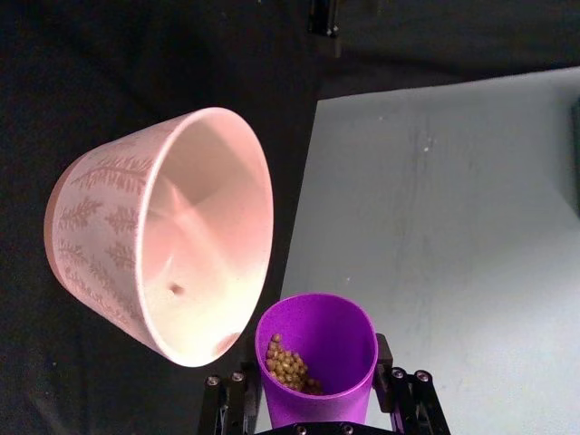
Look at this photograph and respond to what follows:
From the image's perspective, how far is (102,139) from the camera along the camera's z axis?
0.205 metres

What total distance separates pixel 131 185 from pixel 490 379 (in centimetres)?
72.1

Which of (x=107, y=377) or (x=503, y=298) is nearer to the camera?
(x=107, y=377)

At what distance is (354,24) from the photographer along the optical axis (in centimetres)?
79.5

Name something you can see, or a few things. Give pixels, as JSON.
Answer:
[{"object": "beans", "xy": [287, 366]}]

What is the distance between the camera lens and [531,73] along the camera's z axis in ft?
2.420

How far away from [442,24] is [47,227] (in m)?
0.839

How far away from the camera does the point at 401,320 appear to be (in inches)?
28.07

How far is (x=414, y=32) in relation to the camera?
77.4 centimetres

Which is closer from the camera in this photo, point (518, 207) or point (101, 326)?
point (101, 326)

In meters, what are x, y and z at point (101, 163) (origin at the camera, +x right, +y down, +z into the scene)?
(-0.086, -0.025, 0.163)

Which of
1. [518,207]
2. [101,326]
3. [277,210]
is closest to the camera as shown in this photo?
[101,326]

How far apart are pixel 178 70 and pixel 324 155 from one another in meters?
0.652

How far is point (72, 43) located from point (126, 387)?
0.216 meters

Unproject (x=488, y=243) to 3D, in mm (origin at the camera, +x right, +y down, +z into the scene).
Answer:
(400, 51, 711)

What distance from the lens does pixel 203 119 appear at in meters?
0.171

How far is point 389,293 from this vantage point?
0.736 meters

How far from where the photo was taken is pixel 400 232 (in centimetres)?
77.0
